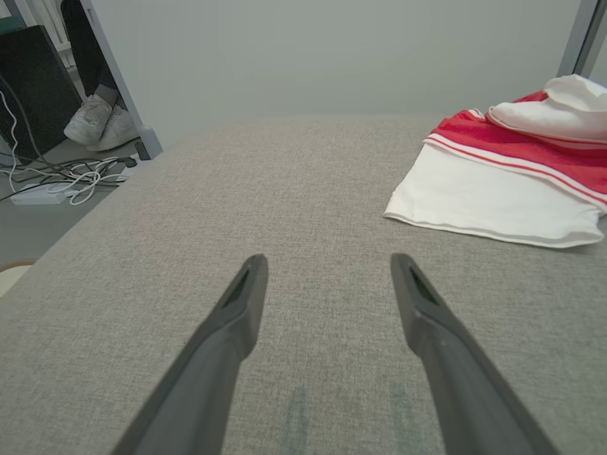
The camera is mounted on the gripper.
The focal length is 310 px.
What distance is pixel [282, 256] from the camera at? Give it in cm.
It's 21.4 cm away.
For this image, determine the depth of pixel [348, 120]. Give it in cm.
It's roughly 39.7 cm from the lens.
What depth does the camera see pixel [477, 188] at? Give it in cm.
I'd estimate 22.9 cm.
